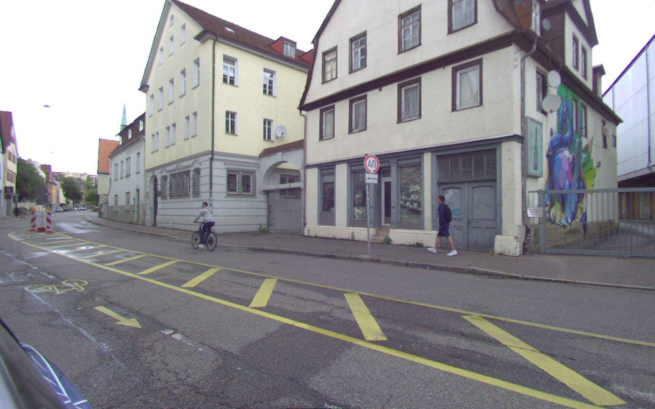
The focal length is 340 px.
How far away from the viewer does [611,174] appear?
19220 millimetres

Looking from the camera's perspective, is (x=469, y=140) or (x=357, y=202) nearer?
(x=469, y=140)

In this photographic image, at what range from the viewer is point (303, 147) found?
17898mm

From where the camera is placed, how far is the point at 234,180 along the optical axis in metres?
21.0

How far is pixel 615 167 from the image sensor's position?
20064mm

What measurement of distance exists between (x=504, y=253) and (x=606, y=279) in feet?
10.4

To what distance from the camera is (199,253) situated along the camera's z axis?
1224 cm

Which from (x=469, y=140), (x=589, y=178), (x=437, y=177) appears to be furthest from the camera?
(x=589, y=178)

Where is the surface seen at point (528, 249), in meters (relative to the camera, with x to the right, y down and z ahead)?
(6.34, 1.38, 10.48)

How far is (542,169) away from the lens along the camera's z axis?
38.2 ft

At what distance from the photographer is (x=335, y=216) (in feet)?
52.9

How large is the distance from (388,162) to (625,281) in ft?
27.7

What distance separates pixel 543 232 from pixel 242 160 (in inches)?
612

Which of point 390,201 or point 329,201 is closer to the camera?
point 390,201

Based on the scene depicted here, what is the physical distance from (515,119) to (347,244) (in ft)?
24.2

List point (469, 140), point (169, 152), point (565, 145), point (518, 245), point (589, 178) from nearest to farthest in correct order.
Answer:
1. point (518, 245)
2. point (469, 140)
3. point (565, 145)
4. point (589, 178)
5. point (169, 152)

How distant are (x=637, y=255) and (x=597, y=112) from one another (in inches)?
458

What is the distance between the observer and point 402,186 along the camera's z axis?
13.7 m

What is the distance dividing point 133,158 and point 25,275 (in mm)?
25953

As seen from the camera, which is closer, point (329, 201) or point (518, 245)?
point (518, 245)

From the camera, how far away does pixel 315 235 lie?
1681 centimetres

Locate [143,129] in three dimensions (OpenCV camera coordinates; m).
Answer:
(-15.88, -6.37, 30.13)

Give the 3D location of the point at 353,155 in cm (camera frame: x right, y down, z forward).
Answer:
(138, -209, 1529)
